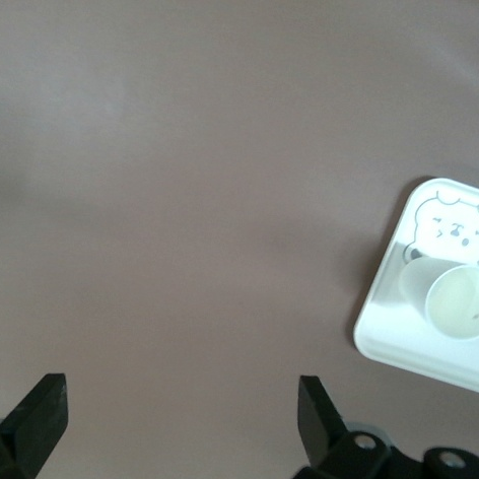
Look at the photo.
Prompt: Left or right of the gripper: the cup?
Response: right

Prompt: Quick one: depth of the cup, in cm?
Response: around 39.6 cm

